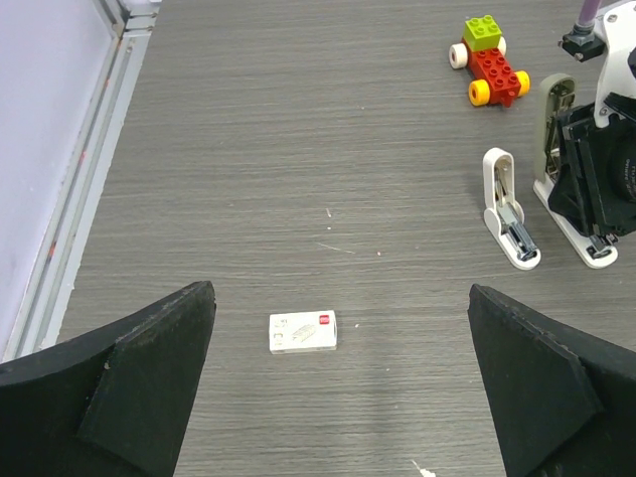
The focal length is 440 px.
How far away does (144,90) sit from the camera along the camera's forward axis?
54.4 centimetres

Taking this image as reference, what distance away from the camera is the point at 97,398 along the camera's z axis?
0.083m

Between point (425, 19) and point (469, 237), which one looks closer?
point (469, 237)

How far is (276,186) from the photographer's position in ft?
1.496

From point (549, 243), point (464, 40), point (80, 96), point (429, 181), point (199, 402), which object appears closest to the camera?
point (199, 402)

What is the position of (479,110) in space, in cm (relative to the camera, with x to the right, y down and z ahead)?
(18.2, -14.5, 47.7)

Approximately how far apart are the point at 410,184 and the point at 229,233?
188mm

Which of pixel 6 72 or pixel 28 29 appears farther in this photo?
pixel 28 29

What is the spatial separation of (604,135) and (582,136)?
0.53 inches

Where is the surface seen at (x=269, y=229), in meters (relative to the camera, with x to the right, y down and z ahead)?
(-0.047, -0.008, 0.432)

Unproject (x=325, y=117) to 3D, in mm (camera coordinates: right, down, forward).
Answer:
(9, -138, 494)

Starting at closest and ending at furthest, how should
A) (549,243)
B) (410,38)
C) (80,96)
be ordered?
1. (549,243)
2. (410,38)
3. (80,96)

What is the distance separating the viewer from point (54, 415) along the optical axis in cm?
7.1

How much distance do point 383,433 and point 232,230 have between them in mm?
232

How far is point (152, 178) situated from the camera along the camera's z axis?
1.566 ft

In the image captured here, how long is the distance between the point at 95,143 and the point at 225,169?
0.587 ft

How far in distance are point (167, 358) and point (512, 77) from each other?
1.550 ft

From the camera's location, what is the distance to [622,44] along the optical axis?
0.258 meters

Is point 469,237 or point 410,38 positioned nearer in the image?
point 469,237

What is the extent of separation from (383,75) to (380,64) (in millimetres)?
19

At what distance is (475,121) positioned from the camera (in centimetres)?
47.0

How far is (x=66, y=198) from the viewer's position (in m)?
0.506

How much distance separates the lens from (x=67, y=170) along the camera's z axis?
0.537m
